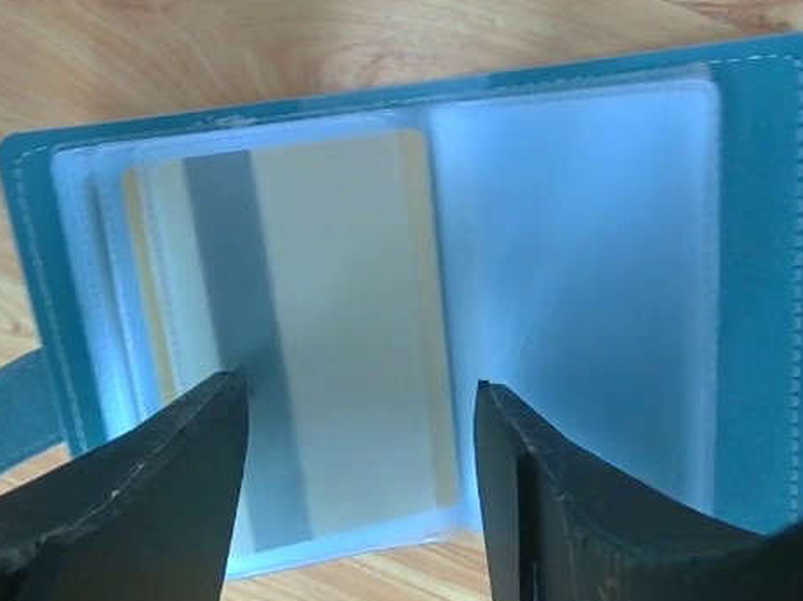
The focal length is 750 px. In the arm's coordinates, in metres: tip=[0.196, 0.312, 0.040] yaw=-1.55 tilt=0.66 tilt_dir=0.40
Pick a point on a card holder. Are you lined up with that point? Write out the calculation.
Card holder: pixel (386, 245)
Spot straight below the gripper: (367, 382)
Offset right in the picture ≈ 0.004 m
Offset up in the picture ≈ 0.028 m
Picture right, in the arm's axes = (cos(yaw), sin(yaw)) = (cos(-1.55), sin(-1.55)) = (0.021, -1.000)
Picture up, in the arm's axes = (-sin(yaw), cos(yaw)) = (1.000, 0.021)
Move = offset right × picture right + offset up × picture up = 0.004 × (0.021, -1.000) + 0.028 × (1.000, 0.021) = (0.028, -0.003) m
New position = tip + move = (0.196, 0.312) + (0.028, -0.003) = (0.224, 0.309) m
Length of the move = √(0.028² + (-0.003)²) = 0.028 m
Lined up (within 0.02 m)? 0.028 ≥ 0.02, so no
